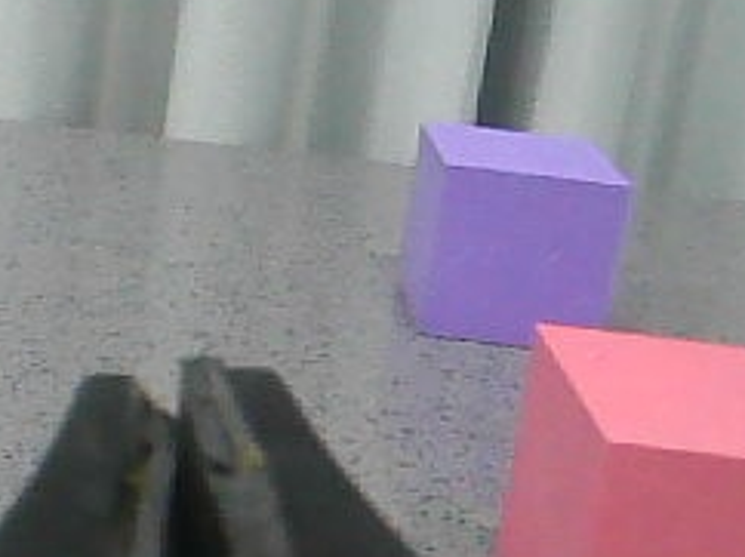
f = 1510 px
Would the purple cube at pixel (512,235) mostly fit inside a crop of the image's left half?
Answer: no
Considering only the red-pink cube at pixel (700,530) and the purple cube at pixel (512,235), is the red-pink cube at pixel (700,530) in the foreground or the background?
Answer: the foreground
Suppose a sound pulse were emitted from the camera. Which would it hit sooner, the purple cube at pixel (512,235) or the red-pink cube at pixel (700,530)?
Answer: the red-pink cube
Suppose I mirror this picture across its vertical axis. Would the purple cube at pixel (512,235) then appear on the left or right?
Answer: left
